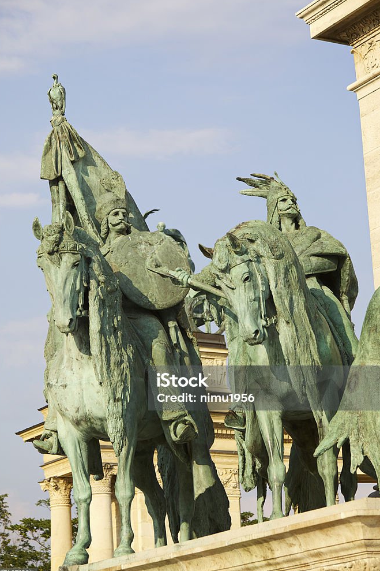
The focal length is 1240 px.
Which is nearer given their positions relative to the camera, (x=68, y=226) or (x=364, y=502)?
(x=364, y=502)

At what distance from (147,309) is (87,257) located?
1634mm

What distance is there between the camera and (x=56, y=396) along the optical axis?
13.0m

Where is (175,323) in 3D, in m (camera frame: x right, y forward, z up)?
(-0.17, 14.10, -0.43)

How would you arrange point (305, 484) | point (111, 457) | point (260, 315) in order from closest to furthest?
point (260, 315), point (305, 484), point (111, 457)

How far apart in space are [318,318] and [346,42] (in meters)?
4.70

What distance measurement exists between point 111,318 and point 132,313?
48.8 inches

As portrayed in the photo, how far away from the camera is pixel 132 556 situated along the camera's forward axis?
471 inches

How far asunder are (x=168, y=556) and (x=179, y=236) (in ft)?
27.2

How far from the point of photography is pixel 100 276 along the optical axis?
12.6 m

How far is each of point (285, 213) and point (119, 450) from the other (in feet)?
10.6

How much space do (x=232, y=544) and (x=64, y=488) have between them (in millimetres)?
23345

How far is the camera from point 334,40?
51.5 ft

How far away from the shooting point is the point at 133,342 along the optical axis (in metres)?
13.2

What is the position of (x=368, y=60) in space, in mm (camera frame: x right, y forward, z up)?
(2189, 15284, 2755)

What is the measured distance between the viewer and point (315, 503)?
43.6ft

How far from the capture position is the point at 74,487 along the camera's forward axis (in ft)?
42.8

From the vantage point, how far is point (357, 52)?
15479 mm

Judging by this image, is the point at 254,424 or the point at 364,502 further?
the point at 254,424

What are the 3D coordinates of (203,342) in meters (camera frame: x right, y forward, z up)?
(0.33, 31.37, -1.44)

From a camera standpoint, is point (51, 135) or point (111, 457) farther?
point (111, 457)

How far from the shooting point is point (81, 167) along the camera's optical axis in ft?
50.0

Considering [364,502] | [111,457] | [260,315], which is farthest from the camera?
[111,457]
